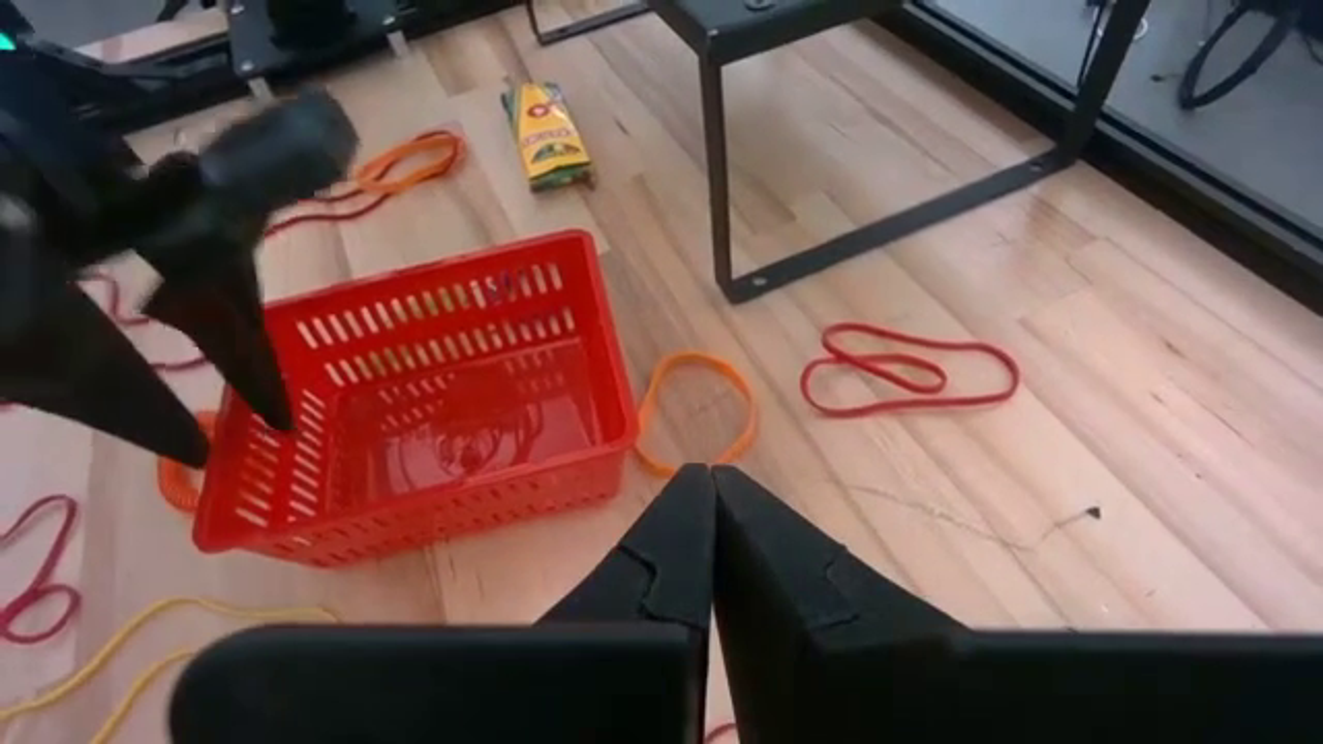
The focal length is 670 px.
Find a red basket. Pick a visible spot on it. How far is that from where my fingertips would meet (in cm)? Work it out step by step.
Where the fingertips would meet: at (721, 491), depth ≈ 10.9 cm
Red basket: at (466, 422), depth ≈ 30.2 cm
Forward = object depth − fingertip depth = 30.2 − 10.9 = 19.3 cm
Right of the fingertips ≈ -9.6 cm
Down from the fingertips ≈ 0.2 cm
Distance = √(forward² + right² + down²) = √(19.3² + (-9.6)² + 0.2²) = 21.6 cm
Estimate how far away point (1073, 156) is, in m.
0.36
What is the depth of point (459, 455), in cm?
29.2
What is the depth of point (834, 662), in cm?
5.4
